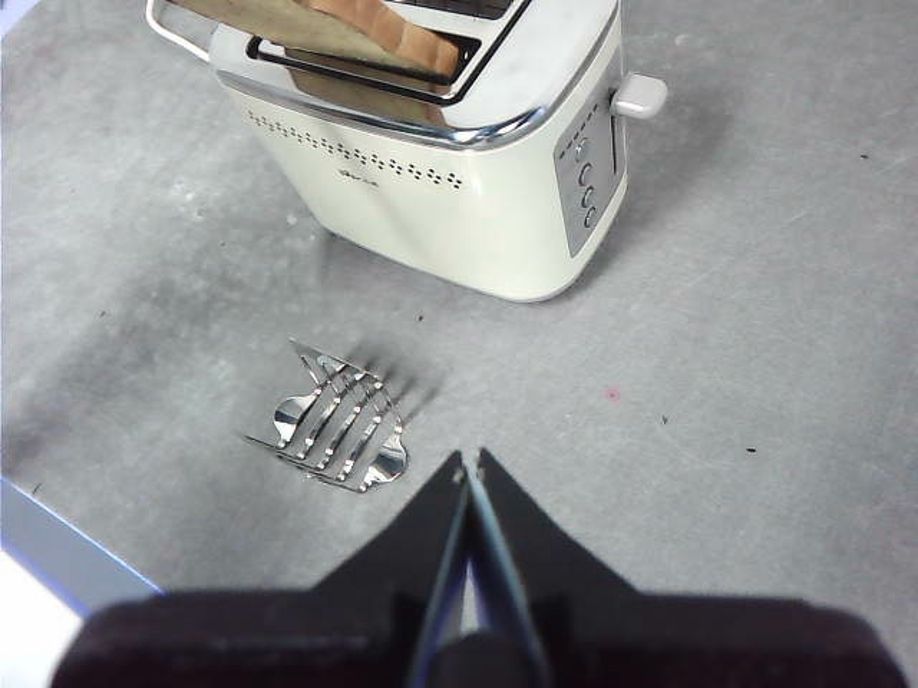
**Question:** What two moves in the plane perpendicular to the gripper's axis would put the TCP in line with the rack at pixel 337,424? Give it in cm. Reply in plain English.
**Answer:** Shift 9.7 cm to the left and 15.4 cm down.

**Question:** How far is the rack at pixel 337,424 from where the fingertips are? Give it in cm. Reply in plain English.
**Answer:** Estimated at 36.0 cm.

